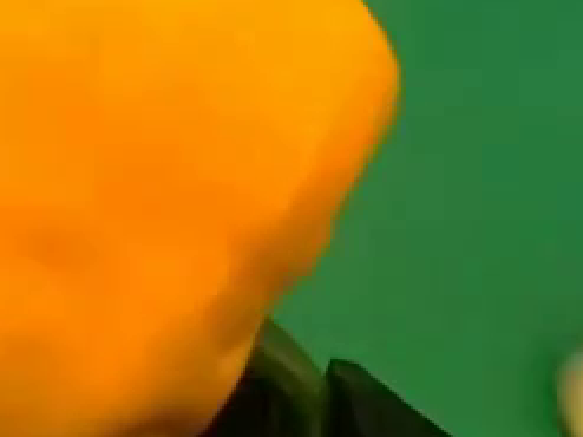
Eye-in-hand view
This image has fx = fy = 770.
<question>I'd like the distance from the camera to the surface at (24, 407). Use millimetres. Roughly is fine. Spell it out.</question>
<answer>Seventy-three millimetres.</answer>
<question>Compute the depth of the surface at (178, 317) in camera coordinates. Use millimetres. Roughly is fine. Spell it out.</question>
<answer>Seventy-eight millimetres.</answer>
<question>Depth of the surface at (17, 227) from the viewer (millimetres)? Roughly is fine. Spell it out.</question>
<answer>Seventy-two millimetres.</answer>
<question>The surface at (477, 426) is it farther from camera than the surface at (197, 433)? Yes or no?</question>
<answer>Yes.</answer>
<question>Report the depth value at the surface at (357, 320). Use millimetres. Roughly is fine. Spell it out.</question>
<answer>Two hundred fifty millimetres.</answer>
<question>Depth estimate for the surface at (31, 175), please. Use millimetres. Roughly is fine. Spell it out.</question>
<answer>Seventy-two millimetres.</answer>
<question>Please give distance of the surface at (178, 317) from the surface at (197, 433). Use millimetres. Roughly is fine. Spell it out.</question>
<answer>Fourteen millimetres.</answer>
